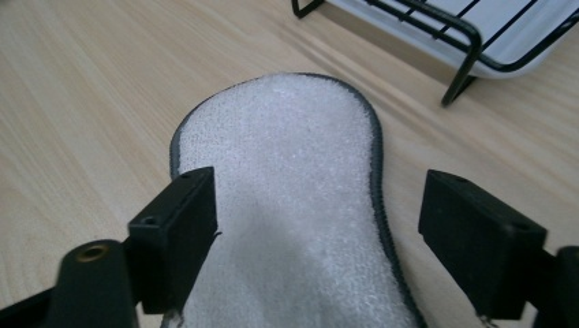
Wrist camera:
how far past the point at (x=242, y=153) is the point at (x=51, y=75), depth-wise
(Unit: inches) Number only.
1.9
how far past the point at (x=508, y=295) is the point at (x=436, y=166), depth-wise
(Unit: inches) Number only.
2.8
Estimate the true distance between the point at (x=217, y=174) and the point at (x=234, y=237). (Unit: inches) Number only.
1.2
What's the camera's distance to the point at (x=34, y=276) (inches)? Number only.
5.3
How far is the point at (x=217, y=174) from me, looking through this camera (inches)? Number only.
5.4
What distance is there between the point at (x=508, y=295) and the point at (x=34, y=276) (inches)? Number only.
7.0
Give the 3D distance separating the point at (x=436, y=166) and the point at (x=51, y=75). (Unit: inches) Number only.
9.3
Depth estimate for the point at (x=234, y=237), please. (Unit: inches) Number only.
4.9
